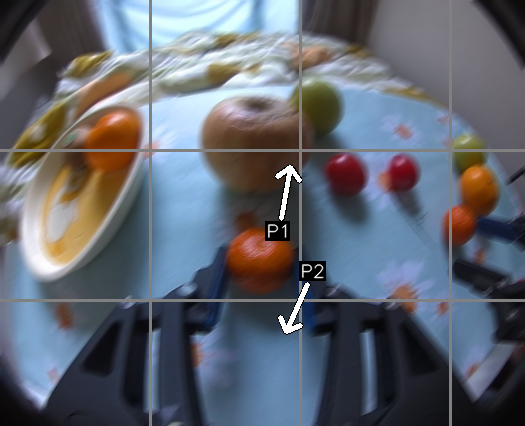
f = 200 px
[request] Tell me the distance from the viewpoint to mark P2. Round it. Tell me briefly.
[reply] Somewhere near 0.10m.
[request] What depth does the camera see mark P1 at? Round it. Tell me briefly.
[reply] Somewhere near 0.11m.
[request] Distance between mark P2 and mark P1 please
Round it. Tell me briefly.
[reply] Somewhere around 0.10m.
